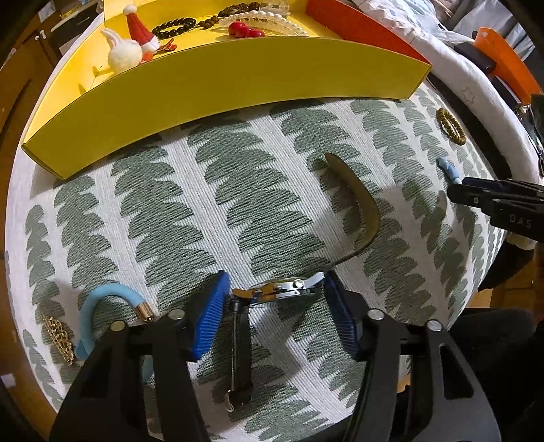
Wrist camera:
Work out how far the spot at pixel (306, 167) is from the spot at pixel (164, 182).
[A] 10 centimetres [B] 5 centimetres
A
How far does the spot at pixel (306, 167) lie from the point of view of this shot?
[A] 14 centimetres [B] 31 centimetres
A
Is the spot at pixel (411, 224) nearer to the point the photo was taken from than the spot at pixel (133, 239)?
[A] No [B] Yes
A
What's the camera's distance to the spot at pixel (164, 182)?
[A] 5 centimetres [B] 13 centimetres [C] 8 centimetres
B
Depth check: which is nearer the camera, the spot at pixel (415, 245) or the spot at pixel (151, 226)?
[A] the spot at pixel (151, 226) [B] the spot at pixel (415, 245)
A
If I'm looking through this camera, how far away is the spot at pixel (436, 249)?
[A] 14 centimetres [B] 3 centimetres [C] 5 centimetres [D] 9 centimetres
A
